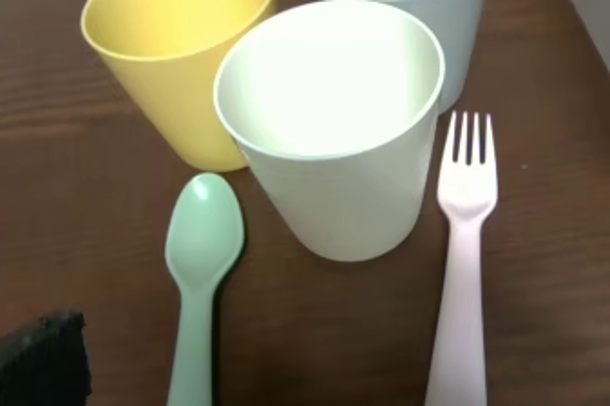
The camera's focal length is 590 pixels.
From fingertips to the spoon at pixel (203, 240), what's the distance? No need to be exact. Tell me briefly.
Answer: The spoon at pixel (203, 240) is located 17 centimeters from the end effector's fingertips.
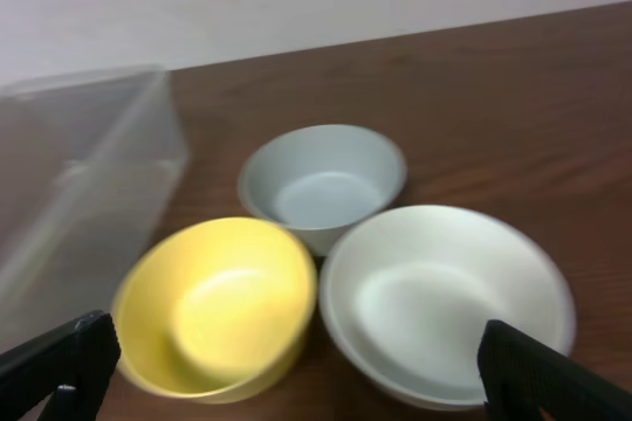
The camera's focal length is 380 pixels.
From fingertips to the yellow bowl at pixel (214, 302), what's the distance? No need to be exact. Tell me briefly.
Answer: The yellow bowl at pixel (214, 302) is located 19 centimeters from the end effector's fingertips.
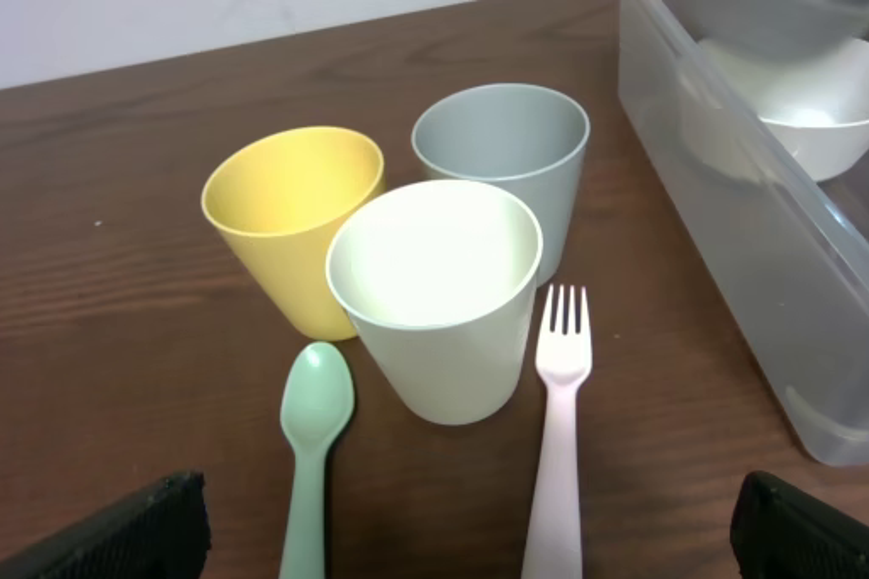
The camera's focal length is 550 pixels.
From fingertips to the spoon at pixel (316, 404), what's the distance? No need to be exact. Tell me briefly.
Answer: The spoon at pixel (316, 404) is located 17 centimeters from the end effector's fingertips.
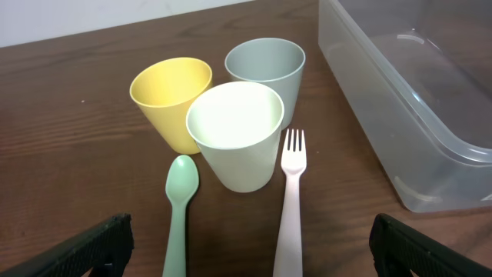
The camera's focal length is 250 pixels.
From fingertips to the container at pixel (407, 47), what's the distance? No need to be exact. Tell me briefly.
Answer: The container at pixel (407, 47) is located 40 centimeters from the end effector's fingertips.
